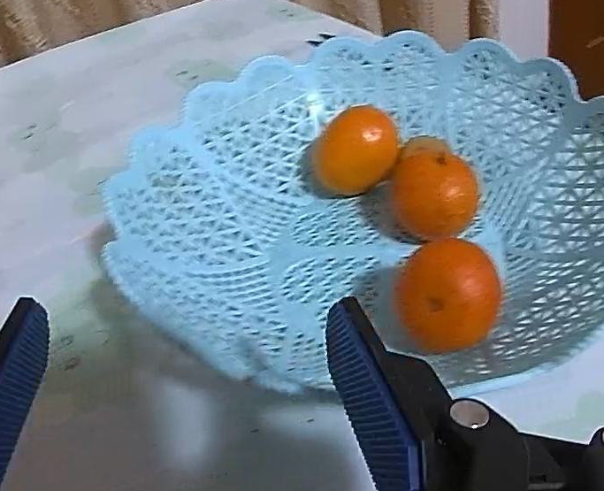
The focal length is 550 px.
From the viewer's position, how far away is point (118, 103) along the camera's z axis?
1.268ft

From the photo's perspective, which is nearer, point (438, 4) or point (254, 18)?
point (254, 18)

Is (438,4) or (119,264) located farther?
(438,4)

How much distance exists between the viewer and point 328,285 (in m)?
0.223

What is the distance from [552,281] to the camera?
0.633 feet

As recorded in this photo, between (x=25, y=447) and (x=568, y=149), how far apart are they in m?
0.254

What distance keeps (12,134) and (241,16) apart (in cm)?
24.8

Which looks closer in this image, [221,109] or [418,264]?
[418,264]

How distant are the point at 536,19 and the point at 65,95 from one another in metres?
1.296

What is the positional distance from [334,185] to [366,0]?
0.695 metres

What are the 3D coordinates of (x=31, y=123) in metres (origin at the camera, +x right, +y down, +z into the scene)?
(-0.214, -0.095, 0.387)

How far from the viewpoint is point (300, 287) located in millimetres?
225

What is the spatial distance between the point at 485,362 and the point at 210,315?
3.79 inches

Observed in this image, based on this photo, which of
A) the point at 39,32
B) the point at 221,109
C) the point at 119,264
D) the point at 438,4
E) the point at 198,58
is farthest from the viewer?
the point at 438,4

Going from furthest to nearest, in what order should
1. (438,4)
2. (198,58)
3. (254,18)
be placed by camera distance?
(438,4)
(254,18)
(198,58)

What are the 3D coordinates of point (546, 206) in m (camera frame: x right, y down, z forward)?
(0.108, -0.013, 0.222)

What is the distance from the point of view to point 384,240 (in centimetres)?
23.7

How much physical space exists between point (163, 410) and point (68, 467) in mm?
41

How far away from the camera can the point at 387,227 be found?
0.797ft

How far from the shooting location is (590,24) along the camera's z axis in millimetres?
1439

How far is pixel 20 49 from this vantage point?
0.602 m

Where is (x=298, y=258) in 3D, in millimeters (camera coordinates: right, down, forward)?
(-1, 6, 237)

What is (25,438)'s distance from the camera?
0.598ft
